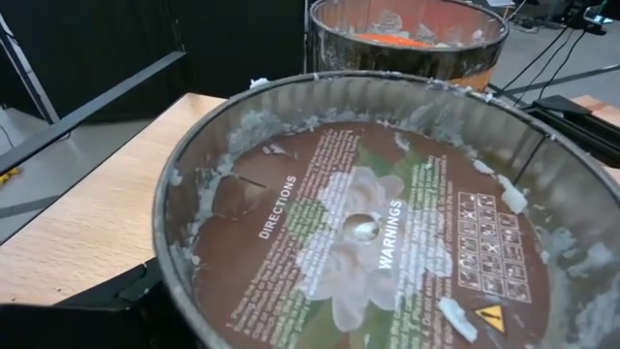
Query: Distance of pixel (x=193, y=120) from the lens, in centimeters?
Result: about 22.4 centimeters
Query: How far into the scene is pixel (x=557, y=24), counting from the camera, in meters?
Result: about 3.382 meters
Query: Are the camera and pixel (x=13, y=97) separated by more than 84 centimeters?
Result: yes
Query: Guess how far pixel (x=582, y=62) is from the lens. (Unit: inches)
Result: about 106.6 inches
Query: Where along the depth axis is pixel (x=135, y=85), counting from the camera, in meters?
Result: about 0.207 meters
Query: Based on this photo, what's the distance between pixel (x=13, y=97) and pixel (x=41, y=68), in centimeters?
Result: about 46.9 centimeters
